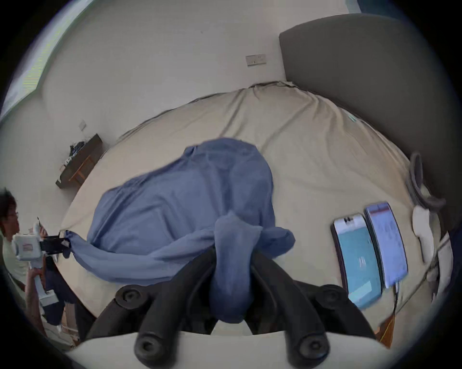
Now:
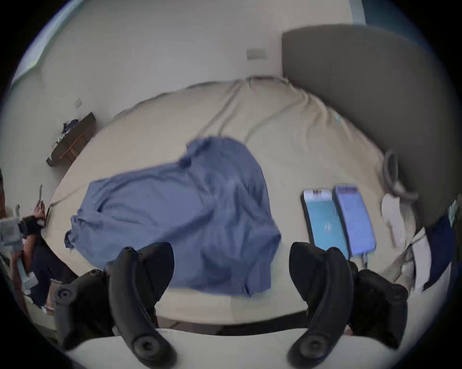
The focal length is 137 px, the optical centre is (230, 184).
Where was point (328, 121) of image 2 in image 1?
[344, 125]
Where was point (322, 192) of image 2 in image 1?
[354, 219]
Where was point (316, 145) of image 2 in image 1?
[339, 157]
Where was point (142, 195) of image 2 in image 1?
[145, 231]
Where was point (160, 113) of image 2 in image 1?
[163, 132]
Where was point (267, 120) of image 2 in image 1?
[280, 131]
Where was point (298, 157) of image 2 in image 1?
[321, 175]
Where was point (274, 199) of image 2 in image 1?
[300, 234]
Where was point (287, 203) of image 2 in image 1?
[316, 237]
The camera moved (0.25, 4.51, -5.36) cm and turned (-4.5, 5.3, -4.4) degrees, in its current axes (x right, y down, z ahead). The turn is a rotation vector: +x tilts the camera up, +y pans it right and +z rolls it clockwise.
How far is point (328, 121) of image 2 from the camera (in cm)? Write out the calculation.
Same point in image 1: (344, 125)
Lens distortion: too large to triangulate
Depth by eye ≈ 44.5 cm
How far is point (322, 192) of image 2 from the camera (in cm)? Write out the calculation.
Same point in image 1: (354, 219)
Lens distortion: too large to triangulate
Depth by eye ≈ 25.8 cm
